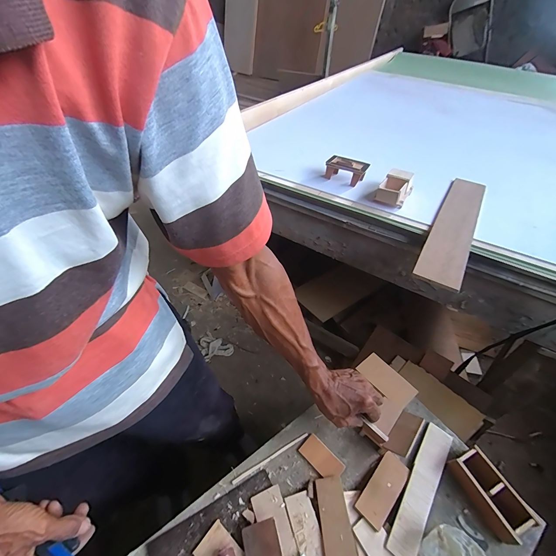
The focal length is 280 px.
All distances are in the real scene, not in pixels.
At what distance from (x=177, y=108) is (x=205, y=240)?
11.4cm

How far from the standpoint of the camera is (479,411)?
85.7 centimetres

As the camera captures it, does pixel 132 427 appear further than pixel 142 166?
Yes

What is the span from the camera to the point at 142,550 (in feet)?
1.292

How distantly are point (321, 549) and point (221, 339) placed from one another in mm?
926

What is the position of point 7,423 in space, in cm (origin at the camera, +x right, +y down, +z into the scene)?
(-27.1, 14.6, 28.3)

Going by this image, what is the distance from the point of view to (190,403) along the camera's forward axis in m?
0.485

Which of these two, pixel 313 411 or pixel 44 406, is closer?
pixel 44 406

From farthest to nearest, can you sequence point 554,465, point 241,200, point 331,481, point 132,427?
point 554,465 → point 331,481 → point 132,427 → point 241,200

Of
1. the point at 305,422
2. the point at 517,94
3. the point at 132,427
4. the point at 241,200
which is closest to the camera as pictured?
the point at 241,200

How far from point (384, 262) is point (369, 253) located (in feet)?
0.158

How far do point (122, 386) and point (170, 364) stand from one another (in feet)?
0.249

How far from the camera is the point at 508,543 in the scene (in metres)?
0.411

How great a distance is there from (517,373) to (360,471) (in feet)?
2.070

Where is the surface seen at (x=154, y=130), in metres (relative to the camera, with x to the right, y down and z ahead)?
(-0.076, -0.090, 0.172)

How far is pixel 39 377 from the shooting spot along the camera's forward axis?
0.771 feet

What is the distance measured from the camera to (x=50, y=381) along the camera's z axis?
0.244 meters

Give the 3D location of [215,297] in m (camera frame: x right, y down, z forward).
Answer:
(-0.318, 0.099, 1.443)

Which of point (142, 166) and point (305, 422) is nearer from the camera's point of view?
point (142, 166)

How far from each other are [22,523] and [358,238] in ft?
2.558

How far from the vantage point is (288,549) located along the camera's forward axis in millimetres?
394

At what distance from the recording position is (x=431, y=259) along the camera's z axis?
22.70 inches

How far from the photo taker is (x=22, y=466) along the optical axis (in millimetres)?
336
